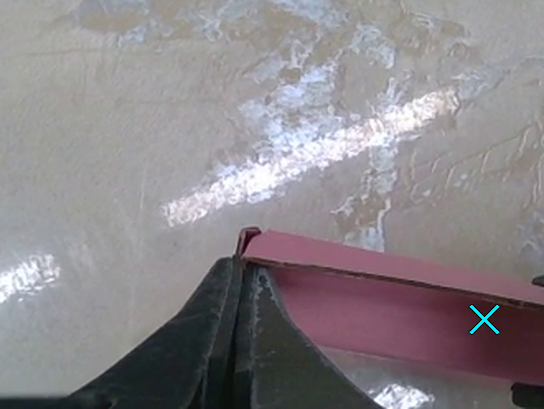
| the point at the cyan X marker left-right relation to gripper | right |
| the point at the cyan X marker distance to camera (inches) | 6 |
